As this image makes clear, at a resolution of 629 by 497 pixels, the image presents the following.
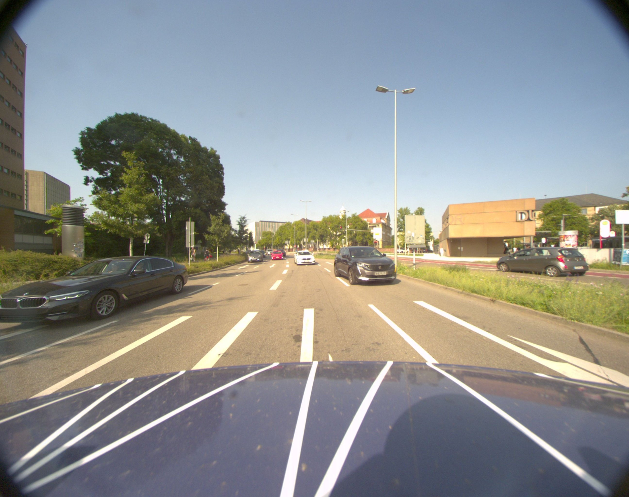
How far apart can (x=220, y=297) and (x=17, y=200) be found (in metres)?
56.0

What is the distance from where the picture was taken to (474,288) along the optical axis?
21.1 ft

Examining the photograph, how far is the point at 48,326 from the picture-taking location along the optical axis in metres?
4.46

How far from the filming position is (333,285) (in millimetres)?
9928

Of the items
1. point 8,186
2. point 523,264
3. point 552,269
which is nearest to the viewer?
point 552,269

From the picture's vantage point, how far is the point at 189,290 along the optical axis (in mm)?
9765

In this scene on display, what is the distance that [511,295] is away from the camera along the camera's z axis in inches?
208

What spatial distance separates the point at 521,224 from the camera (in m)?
27.8

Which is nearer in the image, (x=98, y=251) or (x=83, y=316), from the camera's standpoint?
(x=83, y=316)

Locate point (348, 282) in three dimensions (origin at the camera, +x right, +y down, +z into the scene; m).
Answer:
(1.46, 1.37, 9.70)

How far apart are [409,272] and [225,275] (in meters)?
12.0

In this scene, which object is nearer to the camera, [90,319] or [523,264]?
[90,319]

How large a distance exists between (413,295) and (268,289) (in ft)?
18.5

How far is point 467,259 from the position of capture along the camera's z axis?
2894 centimetres

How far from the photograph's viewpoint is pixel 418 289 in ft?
27.5

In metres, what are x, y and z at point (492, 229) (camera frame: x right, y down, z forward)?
(23.31, -2.86, 29.09)

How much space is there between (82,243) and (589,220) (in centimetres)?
12840

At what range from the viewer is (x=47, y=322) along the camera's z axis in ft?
15.2

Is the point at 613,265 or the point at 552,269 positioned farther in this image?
the point at 613,265

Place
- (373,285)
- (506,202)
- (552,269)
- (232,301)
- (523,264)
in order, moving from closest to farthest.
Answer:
(232,301), (373,285), (552,269), (523,264), (506,202)

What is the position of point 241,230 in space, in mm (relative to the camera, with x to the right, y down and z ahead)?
(-11156, -3109, 33320)

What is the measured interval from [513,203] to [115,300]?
38.4 m

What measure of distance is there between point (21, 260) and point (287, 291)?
46.2ft
